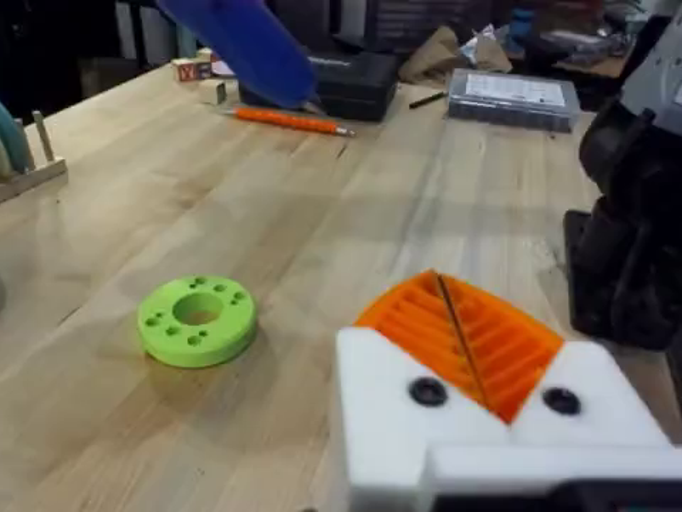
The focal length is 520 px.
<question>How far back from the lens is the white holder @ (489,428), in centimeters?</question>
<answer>approximately 10.8 centimeters</answer>
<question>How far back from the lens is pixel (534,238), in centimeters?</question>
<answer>approximately 54.9 centimeters</answer>
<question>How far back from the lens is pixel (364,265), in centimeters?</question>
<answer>approximately 48.5 centimeters</answer>
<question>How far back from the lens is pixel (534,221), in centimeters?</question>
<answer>approximately 57.8 centimeters</answer>
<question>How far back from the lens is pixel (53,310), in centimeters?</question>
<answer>approximately 40.1 centimeters</answer>
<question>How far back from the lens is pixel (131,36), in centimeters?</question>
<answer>approximately 247.7 centimeters</answer>
